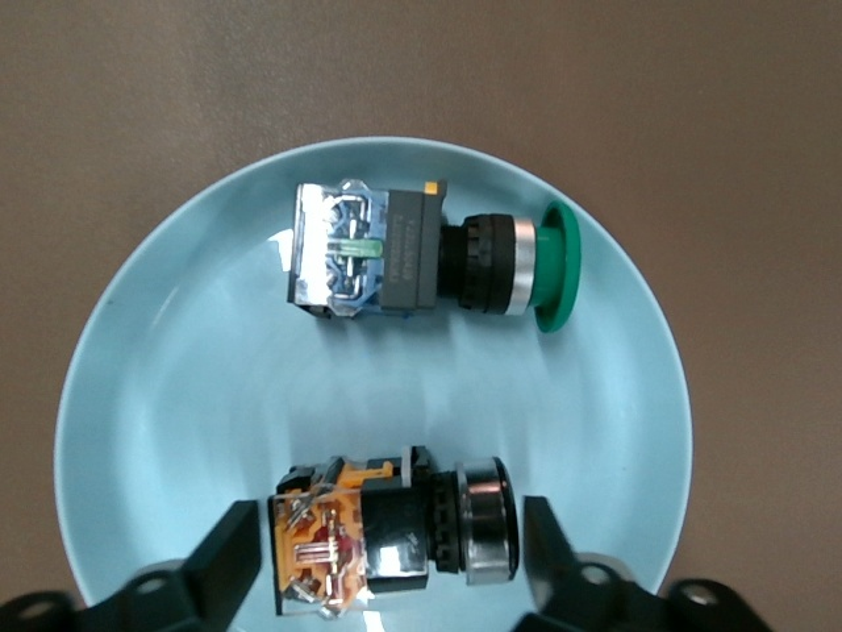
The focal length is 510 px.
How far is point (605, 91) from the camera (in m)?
0.17
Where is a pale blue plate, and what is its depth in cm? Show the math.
Pixel: (205, 385)
Endpoints: (69, 373), (679, 360)
Span in pixels = sqrt((679 - 69)**2 + (373 - 360)**2) = 610 px
True span ~ 17.6 cm
Distance from the camera = focal length * true span / span in pixels = 510 * 17.6 / 610 = 14.7 cm
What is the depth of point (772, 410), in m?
0.18
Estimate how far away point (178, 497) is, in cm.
15.8
